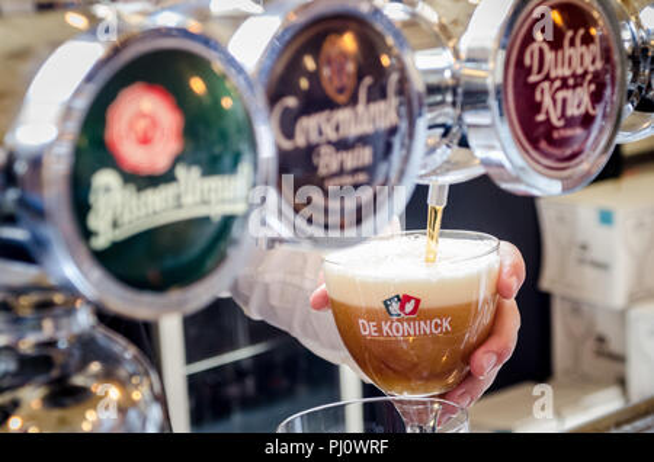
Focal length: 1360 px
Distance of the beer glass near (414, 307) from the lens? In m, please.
It's about 0.699 metres away.
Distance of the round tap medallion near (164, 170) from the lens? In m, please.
It's about 0.503 metres away.
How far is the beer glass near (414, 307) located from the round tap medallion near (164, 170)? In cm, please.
Just about 23.0 centimetres.
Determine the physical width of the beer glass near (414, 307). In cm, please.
Something like 9.1 centimetres.
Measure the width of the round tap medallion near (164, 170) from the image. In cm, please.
The round tap medallion near (164, 170): about 9.0 centimetres.
